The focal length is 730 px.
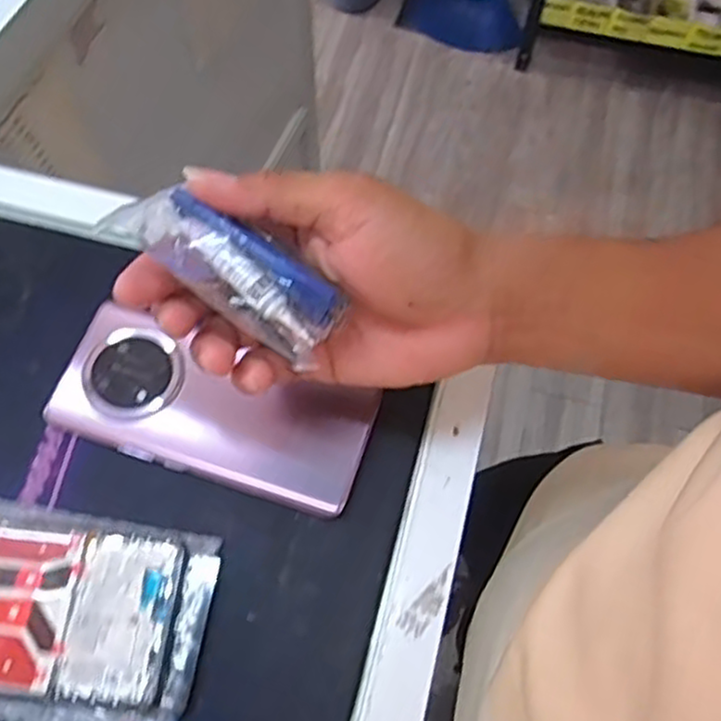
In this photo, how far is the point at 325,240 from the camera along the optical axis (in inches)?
11.64

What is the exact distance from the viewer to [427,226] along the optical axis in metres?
0.283

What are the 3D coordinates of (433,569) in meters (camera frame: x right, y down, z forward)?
(0.035, 0.101, 0.352)

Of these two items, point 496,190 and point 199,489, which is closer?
point 199,489

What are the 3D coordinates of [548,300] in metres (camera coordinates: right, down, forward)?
(0.082, -0.026, 0.319)

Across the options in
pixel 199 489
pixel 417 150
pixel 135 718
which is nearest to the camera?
pixel 135 718

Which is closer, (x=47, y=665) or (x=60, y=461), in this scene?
(x=47, y=665)

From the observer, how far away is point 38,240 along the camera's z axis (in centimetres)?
42.4

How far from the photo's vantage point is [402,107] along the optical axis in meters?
1.662

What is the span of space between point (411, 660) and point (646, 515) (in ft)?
0.409

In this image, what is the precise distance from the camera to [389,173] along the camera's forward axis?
1.685 meters

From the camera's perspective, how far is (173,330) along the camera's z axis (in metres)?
0.291

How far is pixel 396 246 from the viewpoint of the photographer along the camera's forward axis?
278 mm

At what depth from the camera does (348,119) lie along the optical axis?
5.290 ft

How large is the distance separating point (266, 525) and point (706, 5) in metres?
1.790

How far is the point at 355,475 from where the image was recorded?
366 mm

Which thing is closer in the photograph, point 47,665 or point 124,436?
point 47,665

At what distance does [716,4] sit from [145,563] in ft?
6.014

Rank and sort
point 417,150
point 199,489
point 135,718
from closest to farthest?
point 135,718, point 199,489, point 417,150

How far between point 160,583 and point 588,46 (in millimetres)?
1749

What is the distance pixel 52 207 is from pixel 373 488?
25.7cm

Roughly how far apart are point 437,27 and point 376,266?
1796mm

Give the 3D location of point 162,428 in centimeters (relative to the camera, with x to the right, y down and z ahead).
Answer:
(-10.1, 3.5, 37.0)
